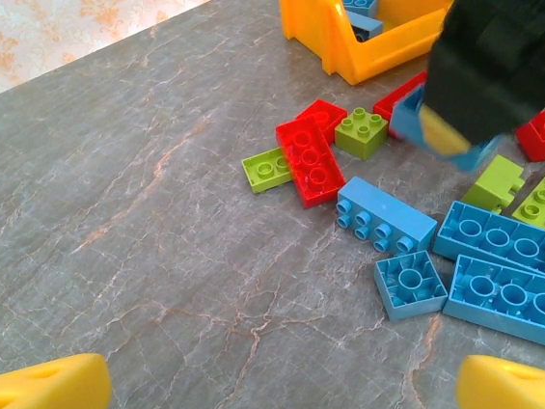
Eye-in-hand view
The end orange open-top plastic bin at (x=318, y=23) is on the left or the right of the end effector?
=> right
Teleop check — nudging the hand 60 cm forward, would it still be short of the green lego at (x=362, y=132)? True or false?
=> false
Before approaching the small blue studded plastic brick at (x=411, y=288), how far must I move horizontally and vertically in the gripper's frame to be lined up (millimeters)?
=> 74 mm to the right and 51 mm down
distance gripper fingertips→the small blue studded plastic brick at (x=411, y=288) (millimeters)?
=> 144 mm
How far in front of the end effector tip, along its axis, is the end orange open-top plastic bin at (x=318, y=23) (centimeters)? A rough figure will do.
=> 34 cm
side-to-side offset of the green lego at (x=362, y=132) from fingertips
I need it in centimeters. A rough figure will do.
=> 6 cm to the right
